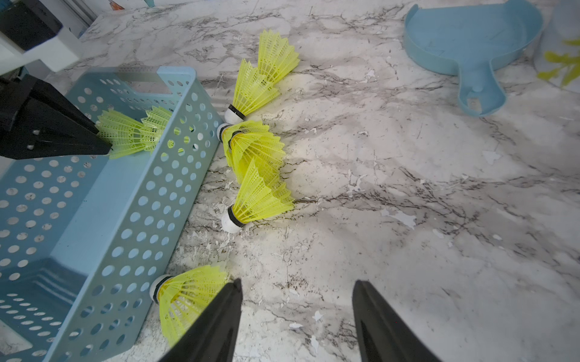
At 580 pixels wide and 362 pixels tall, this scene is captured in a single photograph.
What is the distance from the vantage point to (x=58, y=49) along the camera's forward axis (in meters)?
0.172

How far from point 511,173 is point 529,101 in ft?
0.287

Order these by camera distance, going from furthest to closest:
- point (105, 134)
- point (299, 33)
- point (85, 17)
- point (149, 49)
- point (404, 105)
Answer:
point (85, 17)
point (149, 49)
point (299, 33)
point (105, 134)
point (404, 105)

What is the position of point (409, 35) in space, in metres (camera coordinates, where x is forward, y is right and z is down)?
(0.269, 0.156, -0.178)

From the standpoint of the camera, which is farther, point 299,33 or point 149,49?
point 149,49

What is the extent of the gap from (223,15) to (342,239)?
18.68 inches

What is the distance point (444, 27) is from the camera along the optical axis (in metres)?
0.278

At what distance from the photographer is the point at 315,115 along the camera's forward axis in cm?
27.4

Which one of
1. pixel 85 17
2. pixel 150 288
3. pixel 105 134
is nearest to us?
pixel 150 288

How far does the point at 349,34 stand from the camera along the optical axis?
31.9 centimetres

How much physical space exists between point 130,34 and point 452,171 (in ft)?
2.260

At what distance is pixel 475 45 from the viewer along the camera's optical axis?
254mm

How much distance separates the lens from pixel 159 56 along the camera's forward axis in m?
0.417

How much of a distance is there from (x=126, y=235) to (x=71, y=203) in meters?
0.194

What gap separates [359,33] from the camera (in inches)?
12.41

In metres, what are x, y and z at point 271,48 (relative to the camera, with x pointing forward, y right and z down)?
(0.275, -0.027, -0.166)

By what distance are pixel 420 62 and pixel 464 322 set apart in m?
0.269

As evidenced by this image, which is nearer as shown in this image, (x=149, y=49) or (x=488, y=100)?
(x=488, y=100)

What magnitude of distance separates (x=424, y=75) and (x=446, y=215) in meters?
0.172

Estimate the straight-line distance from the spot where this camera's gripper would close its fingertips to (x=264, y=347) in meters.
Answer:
0.134

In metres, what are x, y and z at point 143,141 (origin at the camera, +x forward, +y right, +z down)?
(0.289, -0.210, -0.050)

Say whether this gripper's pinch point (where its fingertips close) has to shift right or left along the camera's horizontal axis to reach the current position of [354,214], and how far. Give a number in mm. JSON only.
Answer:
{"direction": "right", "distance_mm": 66}

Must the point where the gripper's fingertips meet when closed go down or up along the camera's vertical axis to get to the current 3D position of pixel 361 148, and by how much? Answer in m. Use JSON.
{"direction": "up", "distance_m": 0.085}

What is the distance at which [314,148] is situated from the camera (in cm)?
25.5

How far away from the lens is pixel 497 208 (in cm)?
18.7

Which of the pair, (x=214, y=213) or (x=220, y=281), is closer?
(x=220, y=281)

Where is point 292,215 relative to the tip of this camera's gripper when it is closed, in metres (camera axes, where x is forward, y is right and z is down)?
(0.134, 0.001, -0.013)
